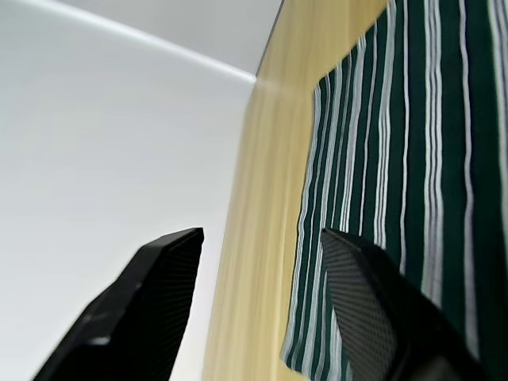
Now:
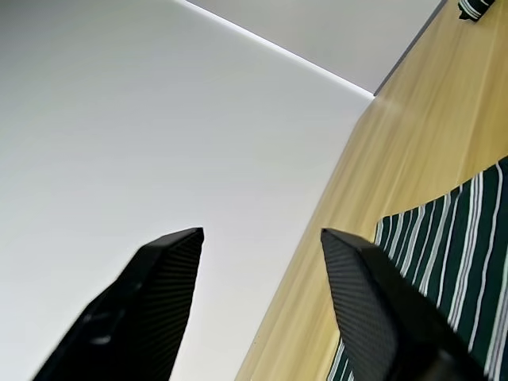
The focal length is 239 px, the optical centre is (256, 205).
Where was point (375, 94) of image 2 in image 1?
[256, 75]
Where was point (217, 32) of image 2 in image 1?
[49, 25]
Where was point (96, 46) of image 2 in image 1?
out of view
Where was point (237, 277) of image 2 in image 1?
hidden
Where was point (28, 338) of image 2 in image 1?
out of view
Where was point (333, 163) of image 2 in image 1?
[234, 155]
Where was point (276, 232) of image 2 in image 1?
hidden
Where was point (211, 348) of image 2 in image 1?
out of view
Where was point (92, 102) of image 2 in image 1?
out of view
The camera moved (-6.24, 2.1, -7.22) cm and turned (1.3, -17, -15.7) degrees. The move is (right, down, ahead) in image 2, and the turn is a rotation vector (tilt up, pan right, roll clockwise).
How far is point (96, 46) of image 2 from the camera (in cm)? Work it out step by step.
In image 1: out of view, so can't triangulate
Depth ≈ 74.2 cm
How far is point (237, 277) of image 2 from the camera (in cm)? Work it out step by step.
In image 1: hidden, so can't triangulate
Depth ≈ 63.2 cm
